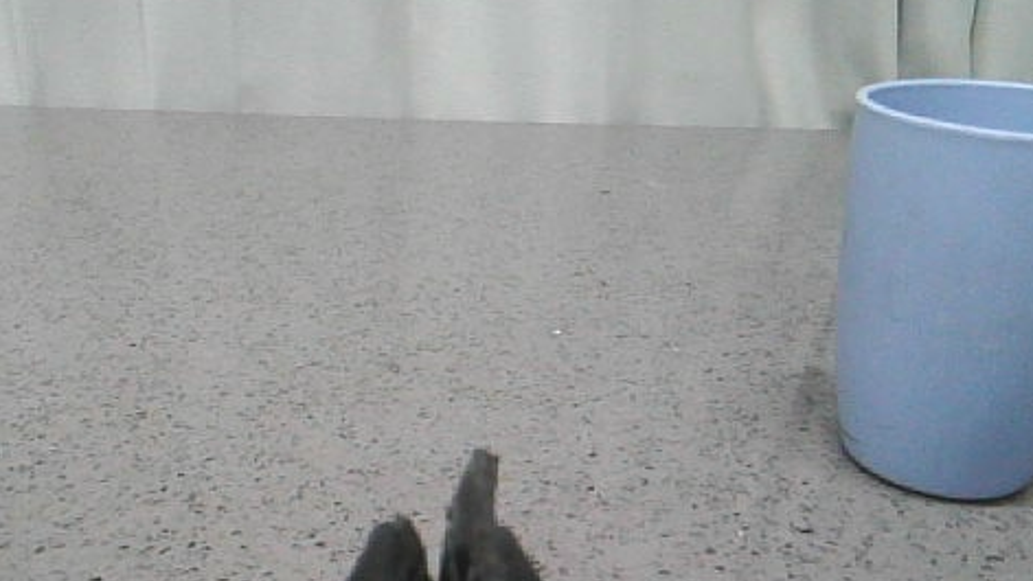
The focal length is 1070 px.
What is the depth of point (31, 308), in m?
0.424
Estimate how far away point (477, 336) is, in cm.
40.9
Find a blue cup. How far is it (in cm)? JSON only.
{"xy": [990, 283], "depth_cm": 27.2}
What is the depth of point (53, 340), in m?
0.395
